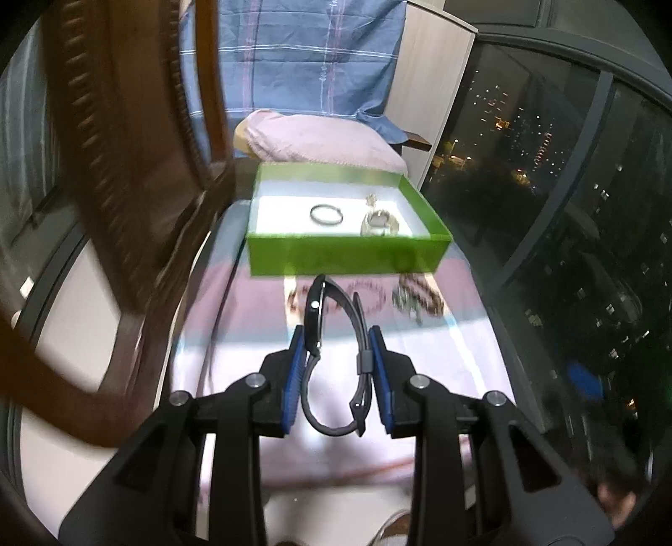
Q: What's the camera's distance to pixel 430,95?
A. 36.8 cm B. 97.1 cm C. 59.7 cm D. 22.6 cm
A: B
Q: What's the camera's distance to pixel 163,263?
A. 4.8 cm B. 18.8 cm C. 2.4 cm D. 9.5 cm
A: B
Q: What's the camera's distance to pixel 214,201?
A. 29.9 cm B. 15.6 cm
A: A
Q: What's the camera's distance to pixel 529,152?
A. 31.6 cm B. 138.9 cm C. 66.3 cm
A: C
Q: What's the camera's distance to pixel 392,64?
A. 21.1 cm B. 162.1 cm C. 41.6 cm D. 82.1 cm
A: D
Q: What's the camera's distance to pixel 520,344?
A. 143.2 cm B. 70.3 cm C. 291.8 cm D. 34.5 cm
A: B
